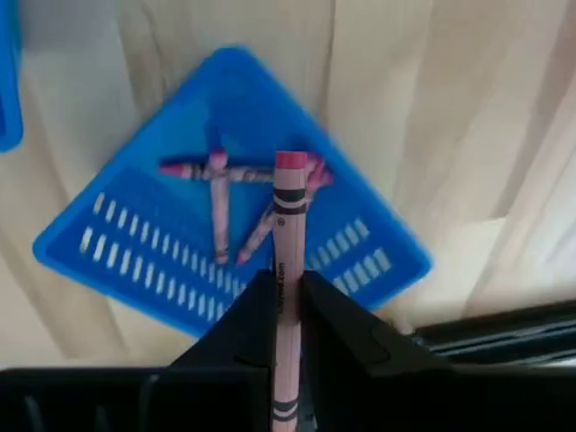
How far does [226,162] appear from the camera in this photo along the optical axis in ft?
0.620

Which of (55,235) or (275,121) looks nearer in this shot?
(55,235)

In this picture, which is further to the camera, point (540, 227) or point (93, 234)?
point (540, 227)

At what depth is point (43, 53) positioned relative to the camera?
14.7cm

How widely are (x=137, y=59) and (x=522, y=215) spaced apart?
0.259m

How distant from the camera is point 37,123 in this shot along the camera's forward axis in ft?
0.530

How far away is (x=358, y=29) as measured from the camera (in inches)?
6.83

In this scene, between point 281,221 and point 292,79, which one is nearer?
point 281,221

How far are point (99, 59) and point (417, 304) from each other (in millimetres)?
271

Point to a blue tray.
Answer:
(119, 264)

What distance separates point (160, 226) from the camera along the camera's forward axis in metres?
0.206

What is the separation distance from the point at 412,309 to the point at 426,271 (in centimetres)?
12.3

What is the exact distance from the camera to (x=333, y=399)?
77mm

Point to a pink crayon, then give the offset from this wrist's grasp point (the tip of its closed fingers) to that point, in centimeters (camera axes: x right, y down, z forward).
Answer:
(287, 270), offset (-0.2, -0.6, -1.2)

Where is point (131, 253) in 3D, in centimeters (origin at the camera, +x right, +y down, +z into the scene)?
(-7.6, 1.8, 18.2)

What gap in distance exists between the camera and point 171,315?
188mm

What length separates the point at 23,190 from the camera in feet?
0.583

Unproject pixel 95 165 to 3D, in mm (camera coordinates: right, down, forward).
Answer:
(-93, -25, 180)

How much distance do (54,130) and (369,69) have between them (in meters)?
0.146
